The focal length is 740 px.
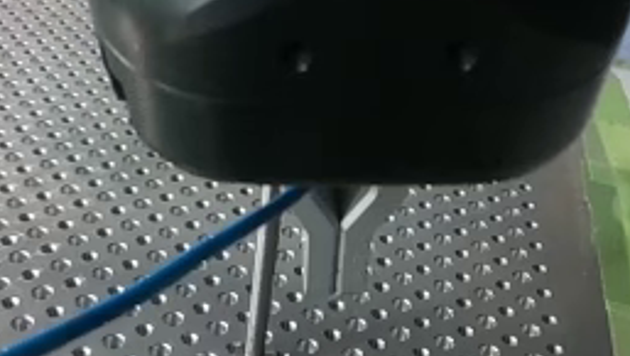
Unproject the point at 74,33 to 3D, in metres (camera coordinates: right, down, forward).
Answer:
(-0.180, -0.108, 0.563)

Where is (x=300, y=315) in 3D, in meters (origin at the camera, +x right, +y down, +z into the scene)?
(-0.007, 0.062, 0.334)

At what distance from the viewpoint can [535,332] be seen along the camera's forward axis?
35.0 centimetres

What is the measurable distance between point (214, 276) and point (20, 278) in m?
0.088

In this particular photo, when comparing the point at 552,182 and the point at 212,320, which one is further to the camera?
the point at 552,182

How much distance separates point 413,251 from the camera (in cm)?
38.7

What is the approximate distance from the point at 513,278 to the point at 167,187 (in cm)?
18.9

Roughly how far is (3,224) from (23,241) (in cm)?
1.9

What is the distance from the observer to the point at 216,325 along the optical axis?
324 mm

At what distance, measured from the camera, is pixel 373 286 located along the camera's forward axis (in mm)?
360

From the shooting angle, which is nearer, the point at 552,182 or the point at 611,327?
the point at 611,327

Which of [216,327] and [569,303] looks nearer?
[216,327]

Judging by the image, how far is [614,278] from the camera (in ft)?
1.286

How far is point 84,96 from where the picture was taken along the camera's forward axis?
0.481 meters

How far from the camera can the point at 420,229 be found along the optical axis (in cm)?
40.6

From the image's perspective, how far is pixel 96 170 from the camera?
411mm

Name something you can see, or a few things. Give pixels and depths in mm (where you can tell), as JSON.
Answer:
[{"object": "thin post", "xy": [261, 290], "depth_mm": 276}, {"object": "blue cable", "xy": [57, 332]}]

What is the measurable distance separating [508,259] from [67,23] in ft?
1.247
